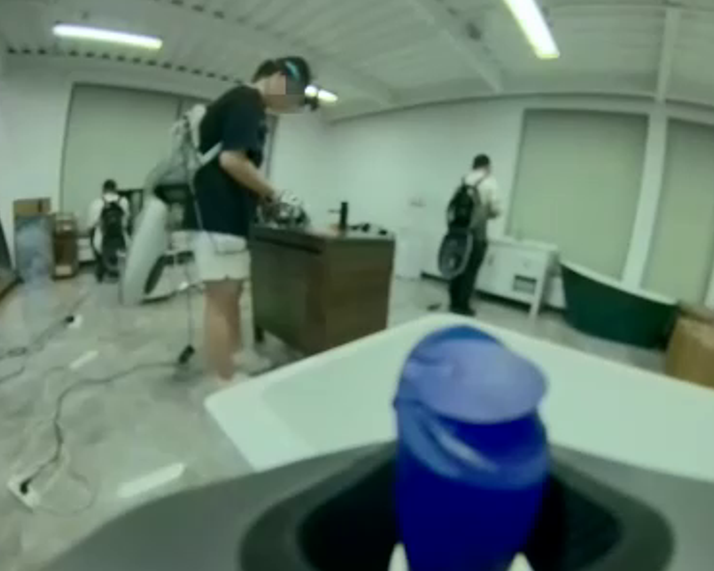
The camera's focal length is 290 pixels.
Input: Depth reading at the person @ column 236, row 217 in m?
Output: Approx. 1.19 m
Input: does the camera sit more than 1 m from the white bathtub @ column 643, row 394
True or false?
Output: False
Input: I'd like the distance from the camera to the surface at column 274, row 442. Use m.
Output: Approx. 0.37 m
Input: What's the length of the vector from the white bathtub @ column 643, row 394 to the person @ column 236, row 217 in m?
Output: Approx. 1.47 m
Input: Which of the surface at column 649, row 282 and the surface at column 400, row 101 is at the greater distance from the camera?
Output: The surface at column 400, row 101
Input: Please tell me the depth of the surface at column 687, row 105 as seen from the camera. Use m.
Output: Approx. 1.45 m
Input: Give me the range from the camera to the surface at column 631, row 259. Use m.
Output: Approx. 2.13 m
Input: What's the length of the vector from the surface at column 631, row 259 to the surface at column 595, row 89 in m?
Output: Approx. 1.95 m
